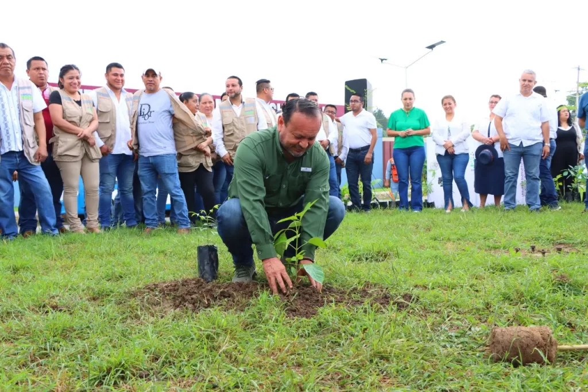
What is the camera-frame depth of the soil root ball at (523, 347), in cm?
227.3
